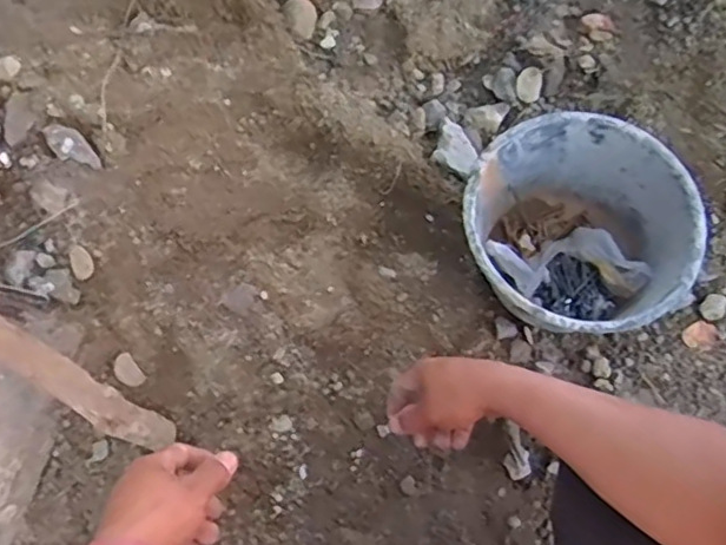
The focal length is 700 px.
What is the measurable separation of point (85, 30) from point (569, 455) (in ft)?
2.556

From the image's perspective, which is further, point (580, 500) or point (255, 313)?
point (255, 313)

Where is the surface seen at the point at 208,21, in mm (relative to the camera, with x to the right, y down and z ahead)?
(-210, -340, 965)

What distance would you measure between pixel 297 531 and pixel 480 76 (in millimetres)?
667

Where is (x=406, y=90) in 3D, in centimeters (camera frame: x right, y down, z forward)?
(6.2, -26.1, 99.8)

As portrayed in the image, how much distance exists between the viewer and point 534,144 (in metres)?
0.839

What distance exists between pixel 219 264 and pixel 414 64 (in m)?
0.416

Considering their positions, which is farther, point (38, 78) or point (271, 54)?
point (271, 54)

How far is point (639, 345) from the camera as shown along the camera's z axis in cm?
88.9

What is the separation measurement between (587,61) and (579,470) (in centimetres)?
65.7

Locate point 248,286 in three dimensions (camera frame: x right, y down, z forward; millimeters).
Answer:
(-133, 16, 823)

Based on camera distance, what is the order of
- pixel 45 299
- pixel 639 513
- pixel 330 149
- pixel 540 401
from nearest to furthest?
1. pixel 639 513
2. pixel 540 401
3. pixel 45 299
4. pixel 330 149

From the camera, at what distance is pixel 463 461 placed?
0.835 metres

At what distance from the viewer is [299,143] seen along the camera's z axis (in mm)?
929

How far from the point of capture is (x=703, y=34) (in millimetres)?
1008

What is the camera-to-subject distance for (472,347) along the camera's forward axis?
0.876 m

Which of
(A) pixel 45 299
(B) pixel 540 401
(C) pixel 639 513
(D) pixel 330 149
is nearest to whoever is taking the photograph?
(C) pixel 639 513

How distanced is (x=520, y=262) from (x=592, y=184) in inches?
7.07

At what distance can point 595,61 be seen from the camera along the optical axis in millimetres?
1005

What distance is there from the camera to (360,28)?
3.318ft

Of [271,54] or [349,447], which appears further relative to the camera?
[271,54]

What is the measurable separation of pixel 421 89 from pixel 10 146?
1.739 feet

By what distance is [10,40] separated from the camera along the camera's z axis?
0.884 m
